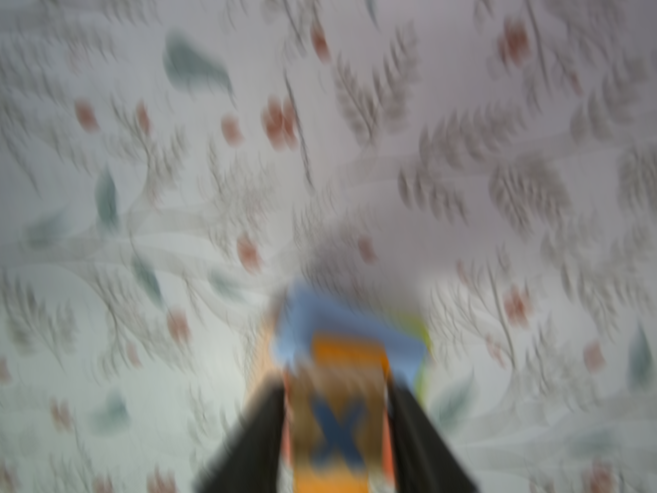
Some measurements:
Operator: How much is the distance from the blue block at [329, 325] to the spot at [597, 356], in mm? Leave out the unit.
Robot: 141
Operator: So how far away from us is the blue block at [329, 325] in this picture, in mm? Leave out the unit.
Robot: 111
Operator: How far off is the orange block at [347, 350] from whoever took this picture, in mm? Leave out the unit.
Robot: 109
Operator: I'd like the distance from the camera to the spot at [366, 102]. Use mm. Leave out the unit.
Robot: 124
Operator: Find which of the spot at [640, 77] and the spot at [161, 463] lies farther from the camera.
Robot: spot at [161, 463]
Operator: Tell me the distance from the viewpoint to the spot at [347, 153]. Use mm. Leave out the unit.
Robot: 128
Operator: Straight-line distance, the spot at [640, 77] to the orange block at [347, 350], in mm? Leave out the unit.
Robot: 169
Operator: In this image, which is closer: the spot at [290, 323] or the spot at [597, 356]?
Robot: spot at [290, 323]
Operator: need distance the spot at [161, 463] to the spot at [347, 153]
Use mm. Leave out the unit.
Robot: 192
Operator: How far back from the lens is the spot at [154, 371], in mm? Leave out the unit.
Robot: 154
